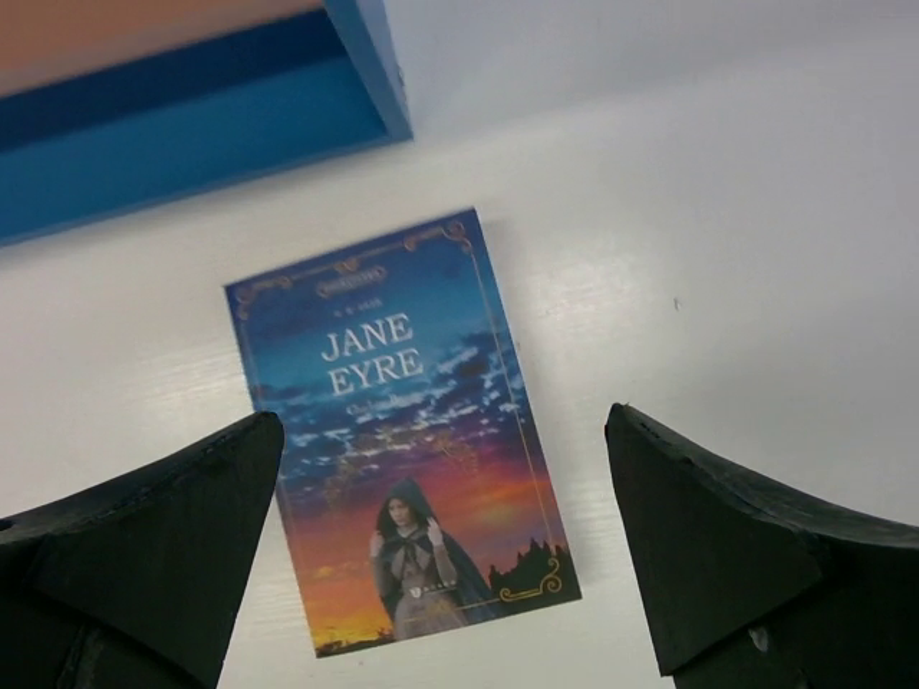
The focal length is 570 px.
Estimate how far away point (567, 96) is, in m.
0.319
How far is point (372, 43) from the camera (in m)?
0.224
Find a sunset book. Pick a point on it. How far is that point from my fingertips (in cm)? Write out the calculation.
Where the fingertips would meet: at (442, 421), depth ≈ 14.9 cm
Sunset book: at (417, 495), depth ≈ 29.2 cm
Ahead = object depth − fingertip depth = 29.2 − 14.9 = 14.3 cm
Right of the fingertips ≈ -1.8 cm
Down from the fingertips ≈ 5.7 cm
Straight-line distance = √(ahead² + right² + down²) = √(14.3² + (-1.8)² + 5.7²) = 15.5 cm
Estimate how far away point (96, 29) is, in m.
0.192
